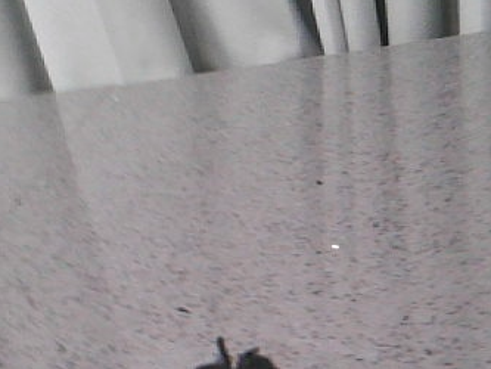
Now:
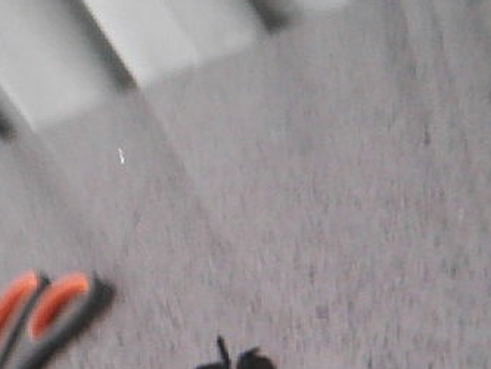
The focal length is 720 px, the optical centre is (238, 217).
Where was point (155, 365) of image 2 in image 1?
out of view
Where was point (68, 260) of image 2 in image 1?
out of view
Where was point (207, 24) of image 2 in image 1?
[136, 50]
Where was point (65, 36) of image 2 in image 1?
out of view
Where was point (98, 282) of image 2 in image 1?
out of view
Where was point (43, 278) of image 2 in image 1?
out of view
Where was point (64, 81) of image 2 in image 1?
out of view
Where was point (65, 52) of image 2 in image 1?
out of view
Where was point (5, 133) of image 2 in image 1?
out of view
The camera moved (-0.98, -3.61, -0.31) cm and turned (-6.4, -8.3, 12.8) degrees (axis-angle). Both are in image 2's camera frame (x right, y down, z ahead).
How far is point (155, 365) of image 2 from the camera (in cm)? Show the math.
Match in image 1: out of view, so can't triangulate
Depth ≈ 32.7 cm
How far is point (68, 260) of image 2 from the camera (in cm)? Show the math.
Match in image 1: out of view, so can't triangulate
Depth ≈ 44.9 cm
